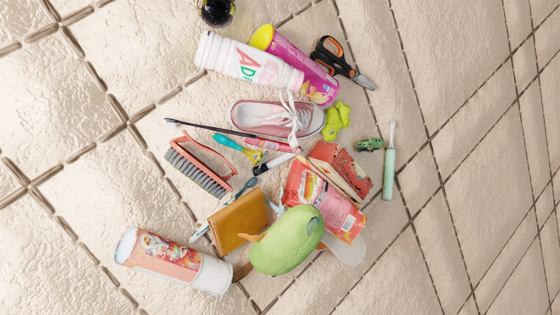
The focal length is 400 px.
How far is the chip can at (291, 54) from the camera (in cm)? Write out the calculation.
Opposite edges: (254, 32), (334, 99)
Actual size across the view: about 21.5 cm
Size in the image = sqrt((334 - 254)^2 + (99 - 32)^2) = 104 px
Distance = focal length * actual size / size in the image = 400 * 21.5 / 104 = 82.7 cm
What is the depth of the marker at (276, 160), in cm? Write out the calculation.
Opposite edges: (252, 172), (301, 150)
Actual size across the view: about 11.6 cm
Size in the image = sqrt((301 - 252)^2 + (172 - 150)^2) = 54 px
Distance = focal length * actual size / size in the image = 400 * 11.6 / 54 = 85.9 cm
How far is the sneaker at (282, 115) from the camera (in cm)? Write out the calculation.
Opposite edges: (228, 107), (324, 123)
Actual size across the view: about 19.9 cm
Size in the image = sqrt((324 - 228)^2 + (123 - 107)^2) = 97 px
Distance = focal length * actual size / size in the image = 400 * 19.9 / 97 = 82.1 cm
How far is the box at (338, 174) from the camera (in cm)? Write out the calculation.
Opposite edges: (315, 144), (369, 192)
Actual size across the view: about 16.9 cm
Size in the image = sqrt((369 - 315)^2 + (192 - 144)^2) = 72 px
Distance = focal length * actual size / size in the image = 400 * 16.9 / 72 = 93.9 cm
